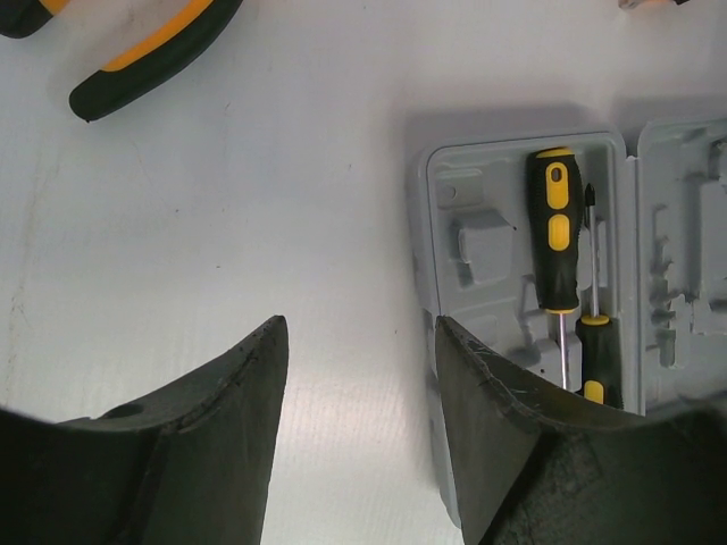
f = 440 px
Approaching the screwdriver at pixel <553, 175> to sweep it apart from the pliers at pixel <167, 51>: come at it from the left or right, in camera terms?
A. left B. right
A.

Should a hand pushing the screwdriver at pixel <553, 175> toward the gripper rest on its right side, camera's view?
A. no B. yes
B.

